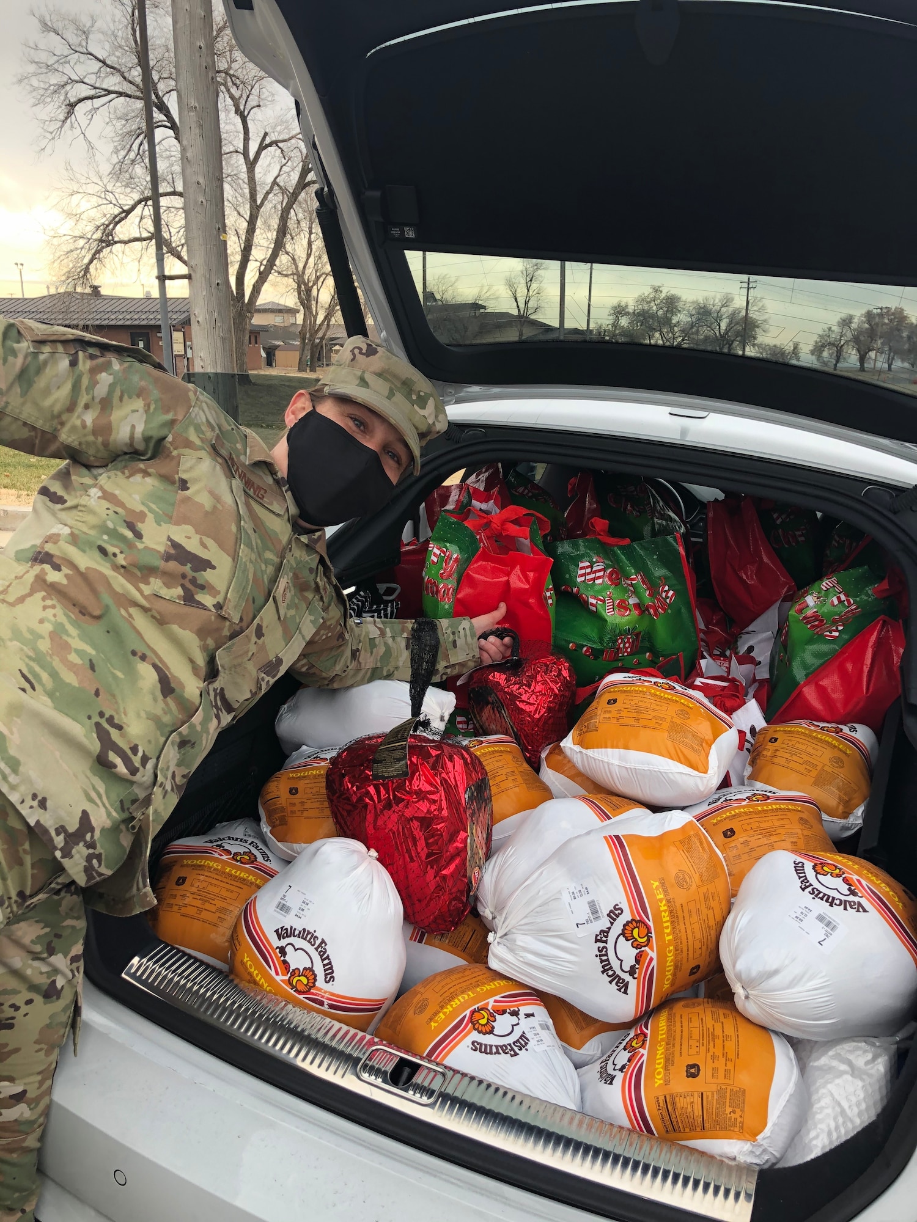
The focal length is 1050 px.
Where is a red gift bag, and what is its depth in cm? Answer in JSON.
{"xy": [510, 572], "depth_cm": 190.1}
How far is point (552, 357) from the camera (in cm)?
193.0
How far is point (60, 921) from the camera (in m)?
1.221
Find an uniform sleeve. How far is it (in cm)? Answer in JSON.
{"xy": [373, 646], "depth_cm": 171.8}
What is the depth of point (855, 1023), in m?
1.193
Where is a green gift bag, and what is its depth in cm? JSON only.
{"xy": [623, 603], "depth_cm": 192.6}
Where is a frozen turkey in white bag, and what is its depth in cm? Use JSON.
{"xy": [617, 915], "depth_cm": 128.4}
